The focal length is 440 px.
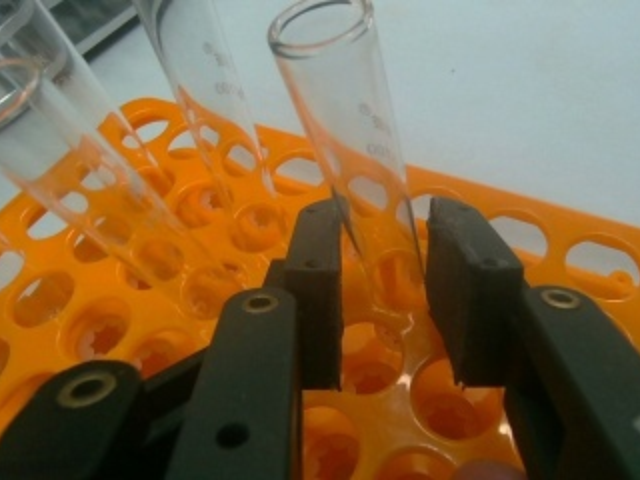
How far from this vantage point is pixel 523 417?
69 millimetres

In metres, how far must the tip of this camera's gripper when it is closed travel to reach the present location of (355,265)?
0.02

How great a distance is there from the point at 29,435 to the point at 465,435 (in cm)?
7.5

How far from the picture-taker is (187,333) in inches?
4.47

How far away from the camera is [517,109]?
0.21 metres

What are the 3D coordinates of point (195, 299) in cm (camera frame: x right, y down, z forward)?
(-3.3, 1.6, 11.8)

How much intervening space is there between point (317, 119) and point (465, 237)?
37 mm

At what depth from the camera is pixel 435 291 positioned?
9.1cm

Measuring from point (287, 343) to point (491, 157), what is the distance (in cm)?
16.1

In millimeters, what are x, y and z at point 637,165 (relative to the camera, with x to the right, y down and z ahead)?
(136, -32, 176)

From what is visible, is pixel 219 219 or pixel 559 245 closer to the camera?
pixel 559 245

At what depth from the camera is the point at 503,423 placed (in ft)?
0.26

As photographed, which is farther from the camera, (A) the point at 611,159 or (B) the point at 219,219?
(A) the point at 611,159

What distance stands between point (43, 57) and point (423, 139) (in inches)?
9.13

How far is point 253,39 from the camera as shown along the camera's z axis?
281mm

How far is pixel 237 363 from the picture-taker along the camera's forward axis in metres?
0.06

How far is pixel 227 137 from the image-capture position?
4.47 inches

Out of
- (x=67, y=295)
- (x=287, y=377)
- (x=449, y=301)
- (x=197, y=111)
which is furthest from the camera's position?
(x=67, y=295)

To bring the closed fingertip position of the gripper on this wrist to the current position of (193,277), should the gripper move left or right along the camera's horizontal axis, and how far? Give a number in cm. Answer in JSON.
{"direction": "left", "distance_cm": 5.1}

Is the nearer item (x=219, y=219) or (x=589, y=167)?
(x=219, y=219)

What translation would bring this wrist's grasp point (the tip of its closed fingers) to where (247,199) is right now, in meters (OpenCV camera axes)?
(-0.039, -0.021, 0.021)

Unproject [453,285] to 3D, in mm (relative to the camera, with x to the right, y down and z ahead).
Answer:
(26, 9, 83)

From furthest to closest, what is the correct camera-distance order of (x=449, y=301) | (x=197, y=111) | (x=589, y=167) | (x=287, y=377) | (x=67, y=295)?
(x=589, y=167) > (x=67, y=295) > (x=197, y=111) > (x=449, y=301) > (x=287, y=377)

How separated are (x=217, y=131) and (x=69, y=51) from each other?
0.762 feet

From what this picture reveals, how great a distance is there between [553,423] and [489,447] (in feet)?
0.05

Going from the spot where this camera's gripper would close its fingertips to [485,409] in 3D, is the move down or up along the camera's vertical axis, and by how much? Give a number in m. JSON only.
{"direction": "down", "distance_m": 0.026}

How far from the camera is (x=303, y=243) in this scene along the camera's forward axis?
3.40 inches
